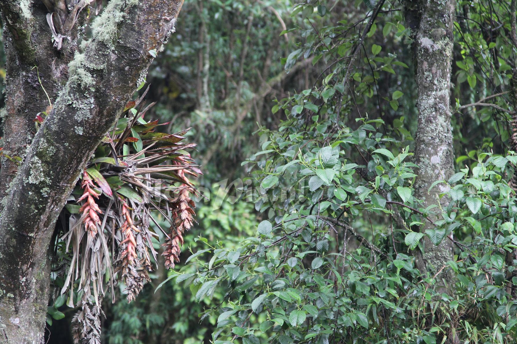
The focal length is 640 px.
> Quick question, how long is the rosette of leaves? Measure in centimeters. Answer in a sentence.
I'd say 90 centimeters.
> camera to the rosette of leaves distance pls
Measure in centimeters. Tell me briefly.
Estimated at 227 centimeters.
